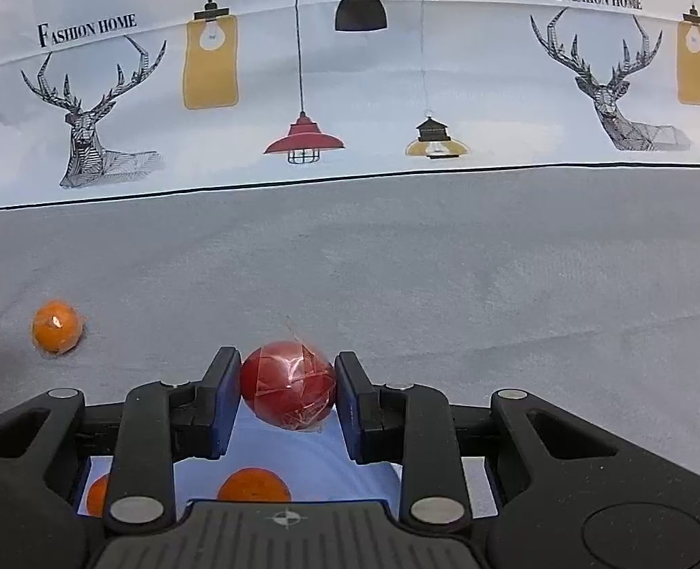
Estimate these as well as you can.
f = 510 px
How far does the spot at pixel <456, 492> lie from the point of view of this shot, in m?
0.066m.

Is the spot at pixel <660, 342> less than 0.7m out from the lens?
Yes.

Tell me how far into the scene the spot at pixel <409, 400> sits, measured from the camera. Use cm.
9.7cm.

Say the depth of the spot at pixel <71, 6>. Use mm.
463mm.

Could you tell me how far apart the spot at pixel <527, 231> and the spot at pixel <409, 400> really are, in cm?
34.5cm.

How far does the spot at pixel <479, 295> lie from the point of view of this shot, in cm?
36.2cm.

